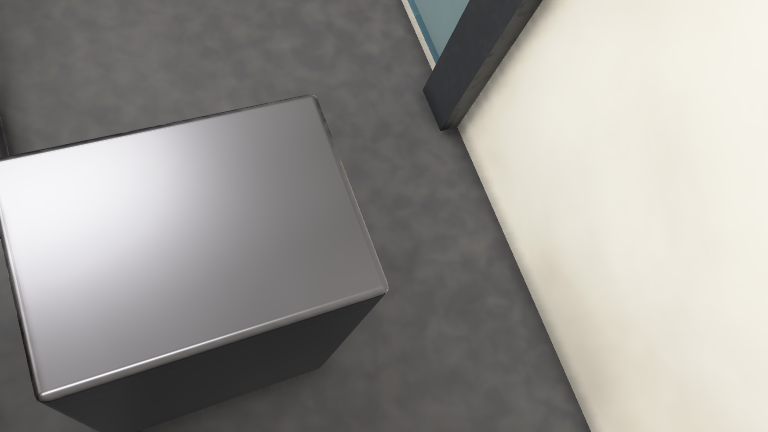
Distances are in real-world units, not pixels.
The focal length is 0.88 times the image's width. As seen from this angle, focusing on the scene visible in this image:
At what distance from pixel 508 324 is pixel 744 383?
1.528 ft

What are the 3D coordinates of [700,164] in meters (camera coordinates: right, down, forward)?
(0.392, -0.064, 0.844)

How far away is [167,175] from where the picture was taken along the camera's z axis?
706 mm

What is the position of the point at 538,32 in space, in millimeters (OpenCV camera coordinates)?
(244, -290, 1076)

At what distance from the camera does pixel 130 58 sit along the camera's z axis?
129.8 centimetres

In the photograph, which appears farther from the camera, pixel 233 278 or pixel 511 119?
pixel 511 119

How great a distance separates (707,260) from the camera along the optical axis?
87.3cm

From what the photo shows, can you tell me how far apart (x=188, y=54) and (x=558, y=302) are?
2.775 ft

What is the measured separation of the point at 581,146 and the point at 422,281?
1.287ft

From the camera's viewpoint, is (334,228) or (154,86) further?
(154,86)

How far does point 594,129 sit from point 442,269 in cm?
41.1

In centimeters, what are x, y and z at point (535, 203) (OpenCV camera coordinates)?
(26.9, -2.2, 121.2)

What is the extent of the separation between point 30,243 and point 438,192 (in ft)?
2.716

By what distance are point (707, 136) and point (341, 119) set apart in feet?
2.361

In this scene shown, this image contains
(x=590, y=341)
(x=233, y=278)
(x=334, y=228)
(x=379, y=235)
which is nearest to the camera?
(x=233, y=278)

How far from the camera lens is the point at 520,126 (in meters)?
1.193

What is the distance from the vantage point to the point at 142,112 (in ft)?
4.146

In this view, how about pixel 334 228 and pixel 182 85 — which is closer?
pixel 334 228

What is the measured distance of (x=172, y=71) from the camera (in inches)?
51.52

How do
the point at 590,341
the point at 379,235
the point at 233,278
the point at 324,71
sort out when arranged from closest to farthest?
the point at 233,278 < the point at 590,341 < the point at 379,235 < the point at 324,71

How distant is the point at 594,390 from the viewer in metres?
1.192

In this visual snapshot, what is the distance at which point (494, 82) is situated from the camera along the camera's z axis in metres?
1.234

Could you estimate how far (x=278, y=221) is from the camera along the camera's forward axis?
71.6cm
